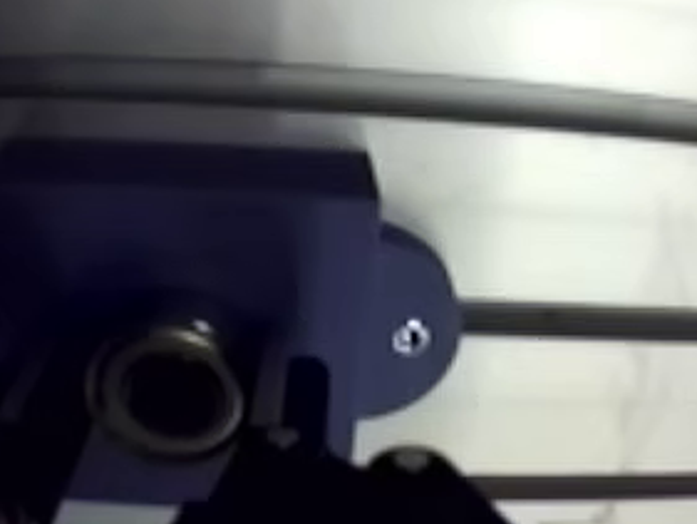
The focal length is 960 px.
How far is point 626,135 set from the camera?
0.643 ft

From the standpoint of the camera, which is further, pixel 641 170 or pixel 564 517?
pixel 564 517

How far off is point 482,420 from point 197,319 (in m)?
0.08

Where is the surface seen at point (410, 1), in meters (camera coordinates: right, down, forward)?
(0.012, -0.050, 0.179)

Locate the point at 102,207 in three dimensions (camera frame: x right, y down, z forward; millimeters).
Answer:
(-45, -10, 169)

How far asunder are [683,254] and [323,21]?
0.10m

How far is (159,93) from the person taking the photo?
18.8cm

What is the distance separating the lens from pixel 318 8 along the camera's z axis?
17.8 centimetres

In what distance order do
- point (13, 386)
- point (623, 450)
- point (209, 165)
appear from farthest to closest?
point (623, 450)
point (209, 165)
point (13, 386)

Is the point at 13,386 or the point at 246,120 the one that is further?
the point at 246,120

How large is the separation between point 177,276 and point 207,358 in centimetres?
1.6

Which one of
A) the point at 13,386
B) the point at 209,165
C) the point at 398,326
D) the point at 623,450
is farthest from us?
the point at 623,450

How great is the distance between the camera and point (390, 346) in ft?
0.66

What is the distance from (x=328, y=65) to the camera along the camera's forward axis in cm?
18.3

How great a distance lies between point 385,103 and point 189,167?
0.04 meters

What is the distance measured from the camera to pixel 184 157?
18.2 cm

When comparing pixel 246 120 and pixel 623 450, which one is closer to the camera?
pixel 246 120

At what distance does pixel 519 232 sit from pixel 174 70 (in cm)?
8.0

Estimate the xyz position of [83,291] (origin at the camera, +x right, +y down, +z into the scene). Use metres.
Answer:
(-0.050, 0.006, 0.175)

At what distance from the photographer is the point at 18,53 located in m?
0.18

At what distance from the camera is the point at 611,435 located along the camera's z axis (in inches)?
9.08

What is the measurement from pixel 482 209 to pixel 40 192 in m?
0.09

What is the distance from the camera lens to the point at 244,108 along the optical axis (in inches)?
7.38
